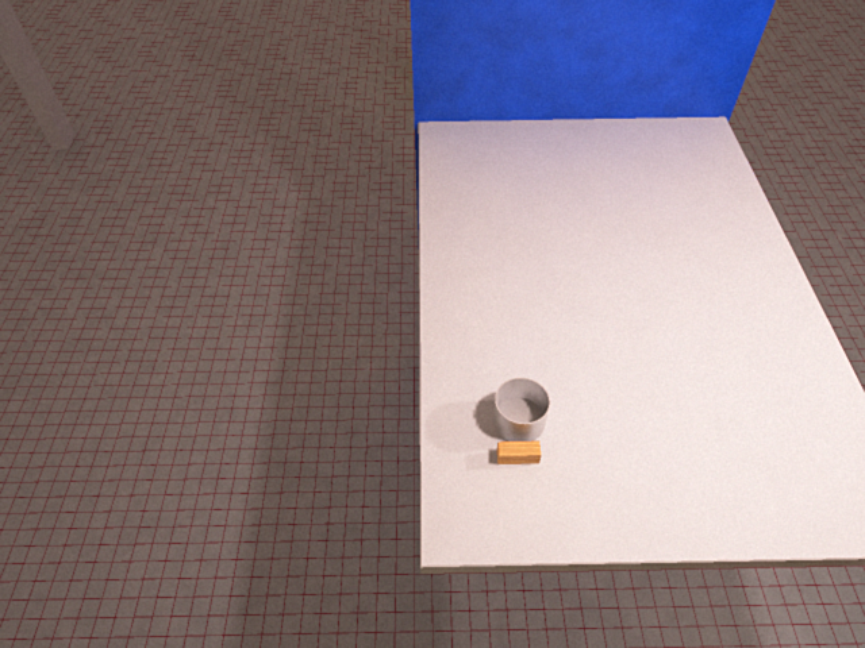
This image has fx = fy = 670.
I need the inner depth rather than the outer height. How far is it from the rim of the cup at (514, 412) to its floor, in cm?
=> Roughly 5.4 cm.
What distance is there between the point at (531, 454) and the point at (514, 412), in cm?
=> Roughly 9.1 cm.
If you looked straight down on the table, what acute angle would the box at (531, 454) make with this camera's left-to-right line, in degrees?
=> Roughly 1°.
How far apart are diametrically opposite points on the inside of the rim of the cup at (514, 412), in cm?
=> Roughly 8.0 cm.
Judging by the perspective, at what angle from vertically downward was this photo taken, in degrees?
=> Roughly 39°.
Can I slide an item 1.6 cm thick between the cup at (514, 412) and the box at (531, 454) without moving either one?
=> No.
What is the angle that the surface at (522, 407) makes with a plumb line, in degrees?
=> Roughly 89°.
